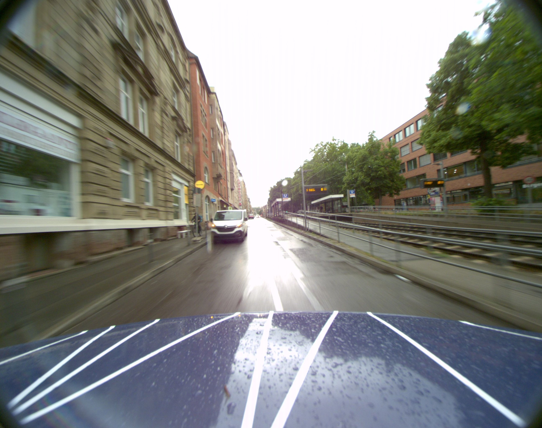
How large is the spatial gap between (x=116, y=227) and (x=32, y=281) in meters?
2.90

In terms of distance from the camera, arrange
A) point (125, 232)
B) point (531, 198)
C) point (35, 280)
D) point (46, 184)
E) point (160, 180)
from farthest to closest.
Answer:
point (531, 198) > point (160, 180) > point (125, 232) > point (46, 184) > point (35, 280)

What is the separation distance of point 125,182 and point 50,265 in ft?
14.8

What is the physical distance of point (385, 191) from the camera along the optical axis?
2983cm

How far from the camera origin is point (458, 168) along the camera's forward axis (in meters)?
30.2

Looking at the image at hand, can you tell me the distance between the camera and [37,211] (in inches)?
204

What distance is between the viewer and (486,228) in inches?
409

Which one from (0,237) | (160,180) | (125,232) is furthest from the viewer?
(160,180)

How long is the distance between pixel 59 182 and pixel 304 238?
1112cm

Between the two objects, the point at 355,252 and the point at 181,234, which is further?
the point at 181,234

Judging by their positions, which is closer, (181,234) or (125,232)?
(125,232)

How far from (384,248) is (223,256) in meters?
6.69

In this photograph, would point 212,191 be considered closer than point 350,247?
No

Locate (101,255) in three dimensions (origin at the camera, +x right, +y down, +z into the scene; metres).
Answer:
(-5.62, 1.31, 6.28)

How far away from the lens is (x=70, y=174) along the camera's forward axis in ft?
19.0

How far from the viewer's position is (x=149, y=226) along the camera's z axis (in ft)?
31.0

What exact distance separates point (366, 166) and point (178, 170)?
2646 centimetres

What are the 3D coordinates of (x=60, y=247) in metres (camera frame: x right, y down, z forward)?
(-5.86, 0.86, 5.27)

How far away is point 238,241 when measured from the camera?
419 inches

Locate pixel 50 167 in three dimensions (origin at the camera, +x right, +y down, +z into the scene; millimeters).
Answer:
(-7057, -1537, 6069)

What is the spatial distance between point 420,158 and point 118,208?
43.0 meters

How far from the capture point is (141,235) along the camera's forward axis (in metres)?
8.70

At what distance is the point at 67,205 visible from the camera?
19.0ft
